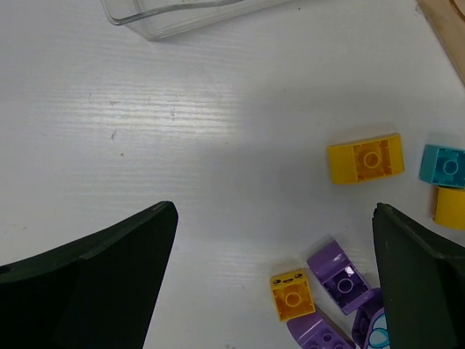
Would the yellow brick located at <367, 160> be right of centre in a horizontally flipped copy of this image?

no

To set a sponge in the opposite half of the image from the yellow brick located at <367, 160>, should the robot put it in the left or right half?

left

